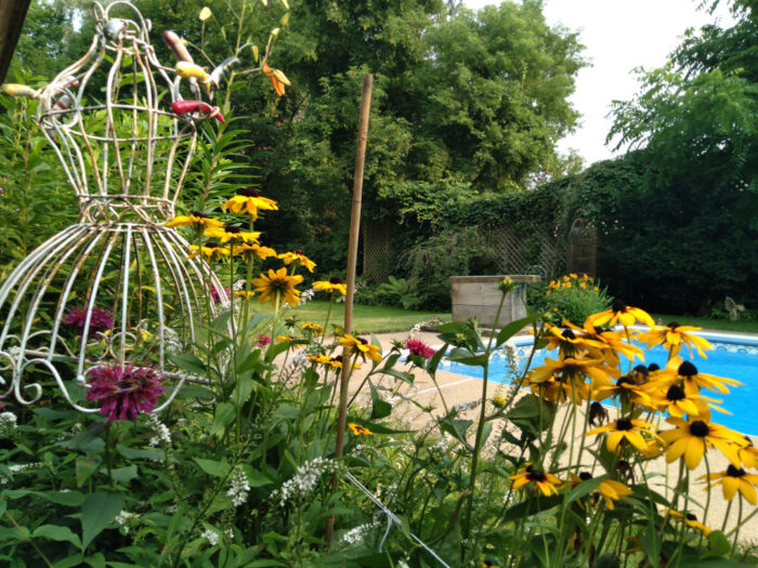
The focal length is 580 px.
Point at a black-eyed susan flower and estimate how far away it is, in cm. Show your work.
Position in the image: (698, 440)
Opposite edges: (661, 438), (744, 444)
Size in pixels = √((744 − 661)² + (444 − 438)²) = 83 px
Physical size ≈ 8.5 cm
Distance = focal length × physical size ÷ size in pixels = 580 × 8.5 ÷ 83 = 59.4 cm
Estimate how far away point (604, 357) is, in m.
0.627
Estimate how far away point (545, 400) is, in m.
0.676
